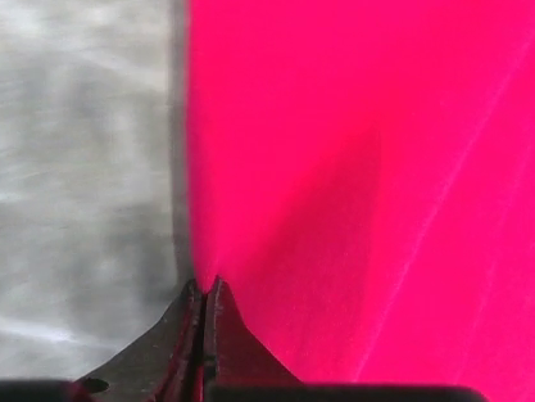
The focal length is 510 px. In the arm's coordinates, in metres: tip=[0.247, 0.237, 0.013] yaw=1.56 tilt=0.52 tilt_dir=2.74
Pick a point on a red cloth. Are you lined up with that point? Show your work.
Red cloth: pixel (407, 87)
Going straight down, the gripper lands at: (206, 292)
Gap right in the image: about 0.052 m
Gap up in the image: about 0.058 m
Image right, in the arm's axes = (cos(yaw), sin(yaw)) = (cos(1.56), sin(1.56)) = (0.011, 1.000)
Image up, in the arm's axes = (-sin(yaw), cos(yaw)) = (-1.000, 0.011)
Move = gap right * image right + gap up * image up = 0.052 * (0.011, 1.000) + 0.058 * (-1.000, 0.011) = (-0.057, 0.053) m
New position = tip + move = (0.247, 0.237) + (-0.057, 0.053) = (0.190, 0.290) m
Length of the move = sqrt((-0.057)^2 + 0.053^2) = 0.078 m
Lined up (within 0.02 m)? 0.078 >= 0.02, so no
